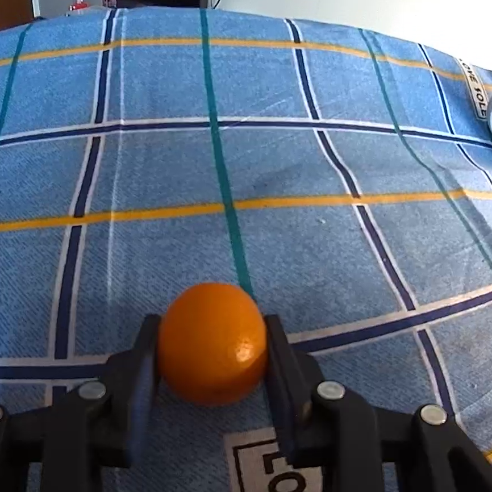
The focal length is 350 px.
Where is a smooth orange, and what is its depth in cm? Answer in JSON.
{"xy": [212, 342], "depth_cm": 9.5}
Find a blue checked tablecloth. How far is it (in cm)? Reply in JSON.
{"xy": [165, 167], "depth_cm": 19.9}
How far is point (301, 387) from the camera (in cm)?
8.0
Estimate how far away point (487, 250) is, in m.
0.168
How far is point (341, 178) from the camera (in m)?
0.201
